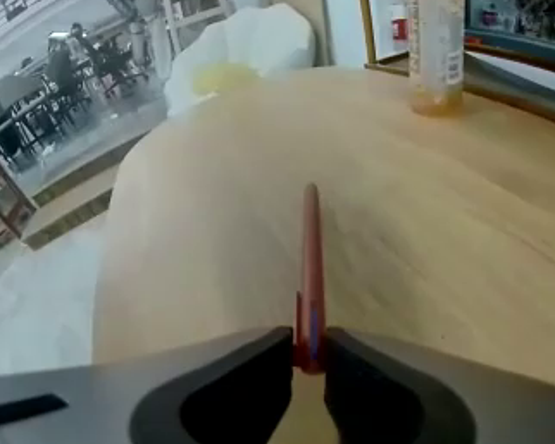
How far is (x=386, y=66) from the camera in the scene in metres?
0.46

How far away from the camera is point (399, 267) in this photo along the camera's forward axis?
151 millimetres

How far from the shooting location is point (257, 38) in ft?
4.10

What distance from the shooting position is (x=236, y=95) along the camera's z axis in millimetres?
537

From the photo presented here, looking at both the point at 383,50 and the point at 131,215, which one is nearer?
the point at 131,215

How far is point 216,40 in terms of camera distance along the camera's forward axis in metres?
1.35

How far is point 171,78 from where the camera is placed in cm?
136.5

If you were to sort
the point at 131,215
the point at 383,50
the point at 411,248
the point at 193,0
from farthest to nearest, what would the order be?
the point at 193,0, the point at 383,50, the point at 131,215, the point at 411,248

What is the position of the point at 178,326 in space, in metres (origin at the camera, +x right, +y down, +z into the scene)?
(-0.068, 0.071, 0.170)

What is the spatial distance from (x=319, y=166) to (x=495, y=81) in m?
0.44

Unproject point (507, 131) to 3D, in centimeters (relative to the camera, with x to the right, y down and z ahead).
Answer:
(24.6, -9.6, 20.8)

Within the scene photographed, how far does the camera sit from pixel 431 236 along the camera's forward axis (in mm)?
158

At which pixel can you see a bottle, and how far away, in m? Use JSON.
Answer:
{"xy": [433, 18], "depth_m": 0.183}

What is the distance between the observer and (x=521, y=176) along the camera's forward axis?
16.3 cm

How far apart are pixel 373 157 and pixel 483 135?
0.418ft

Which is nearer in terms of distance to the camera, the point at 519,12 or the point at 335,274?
the point at 335,274

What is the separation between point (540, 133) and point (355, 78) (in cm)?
33.1

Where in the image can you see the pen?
(311, 257)

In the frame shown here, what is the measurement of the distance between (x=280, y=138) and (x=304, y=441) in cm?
30.3
